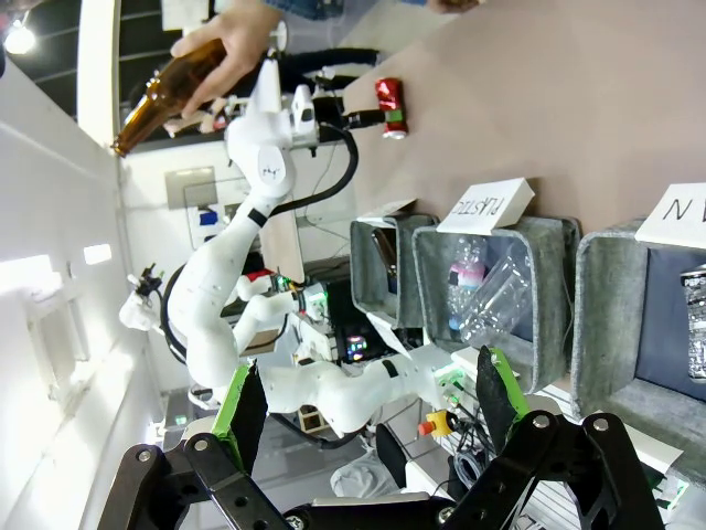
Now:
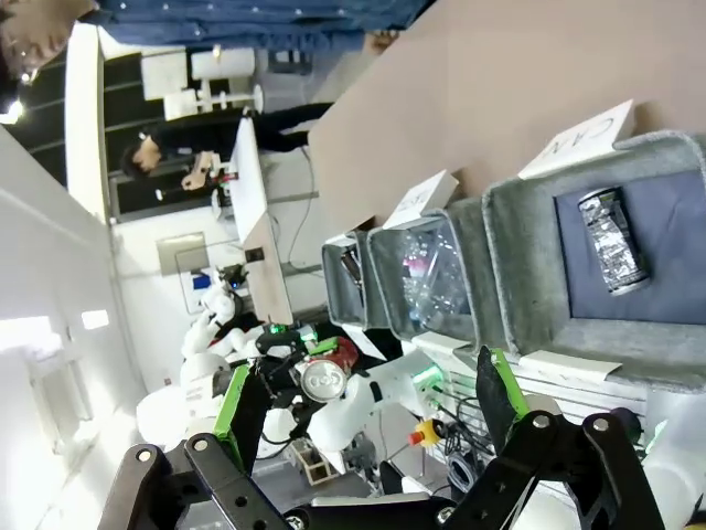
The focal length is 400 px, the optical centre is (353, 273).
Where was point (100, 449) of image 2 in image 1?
[96, 392]
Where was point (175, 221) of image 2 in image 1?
[186, 155]
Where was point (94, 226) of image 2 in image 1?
[102, 158]
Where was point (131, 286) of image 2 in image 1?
[137, 218]
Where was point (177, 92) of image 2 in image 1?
[196, 23]
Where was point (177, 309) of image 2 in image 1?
[181, 244]
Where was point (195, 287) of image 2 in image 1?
[202, 223]
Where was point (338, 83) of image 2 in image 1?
[371, 26]
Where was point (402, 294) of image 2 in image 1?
[443, 297]
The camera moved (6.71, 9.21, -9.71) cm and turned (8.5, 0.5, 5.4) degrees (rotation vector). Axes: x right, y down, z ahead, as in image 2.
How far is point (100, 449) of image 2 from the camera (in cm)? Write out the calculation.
Match in image 1: (96, 392)
Lens distortion: too large to triangulate
Depth ≈ 268.5 cm
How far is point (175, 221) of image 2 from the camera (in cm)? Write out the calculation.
Match in image 1: (186, 155)
Lens distortion: too large to triangulate
Depth ≈ 543.1 cm
